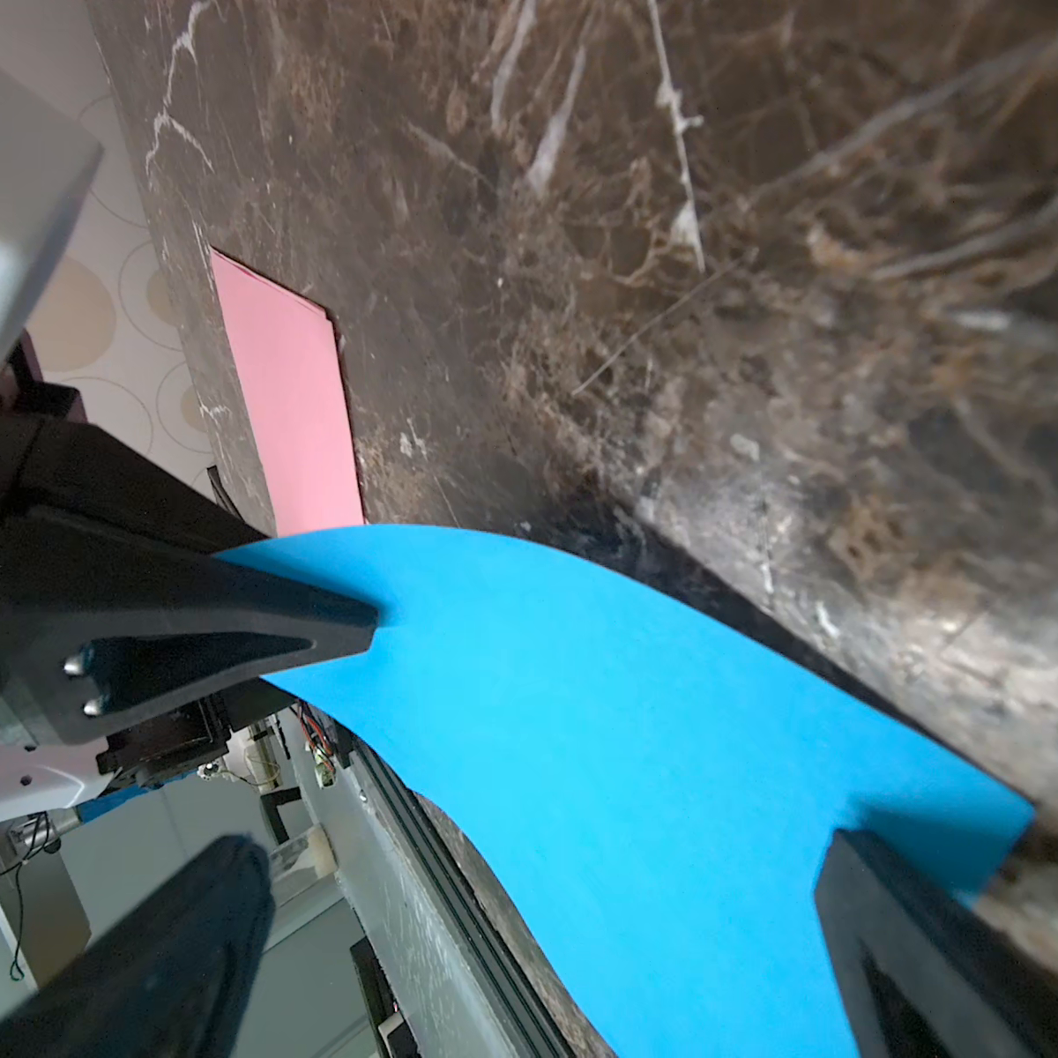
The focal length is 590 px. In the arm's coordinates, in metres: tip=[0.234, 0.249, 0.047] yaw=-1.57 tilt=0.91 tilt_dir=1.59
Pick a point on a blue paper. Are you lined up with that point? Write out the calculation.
Blue paper: pixel (651, 769)
Spot straight below the gripper: (698, 748)
Gap right in the picture ≈ -0.010 m
Gap up in the picture ≈ -0.013 m
Picture right, in the arm's axes = (cos(yaw), sin(yaw)) = (cos(-1.57), sin(-1.57)) = (0.001, -1.000)
Picture up, in the arm's axes = (-sin(yaw), cos(yaw)) = (1.000, 0.001)
Move = gap right × picture right + gap up × picture up = -0.010 × (0.001, -1.000) + (-0.013) × (1.000, 0.001) = (-0.013, 0.010) m
Goal = tip + move = (0.234, 0.249) + (-0.013, 0.010) = (0.221, 0.259) m
Length of the move = √((-0.013)² + 0.010²) = 0.016 m
Lined up (within 0.02 m)? 0.016 < 0.02, so yes
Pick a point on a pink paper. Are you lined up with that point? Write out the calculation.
Pink paper: pixel (280, 332)
Spot straight below the gripper: (698, 748)
Gap right in the picture ≈ -0.248 m
Gap up in the picture ≈ 0.037 m
Picture right, in the arm's axes = (cos(yaw), sin(yaw)) = (cos(-1.57), sin(-1.57)) = (0.001, -1.000)
Picture up, in the arm's axes = (-sin(yaw), cos(yaw)) = (1.000, 0.001)
Move = gap right × picture right + gap up × picture up = -0.248 × (0.001, -1.000) + 0.037 × (1.000, 0.001) = (0.037, 0.248) m
Goal = tip + move = (0.234, 0.249) + (0.037, 0.248) = (0.271, 0.497) m
Length of the move = √(0.037² + 0.248²) = 0.251 m
Lined up (within 0.02 m)? 0.251 ≥ 0.02, so no
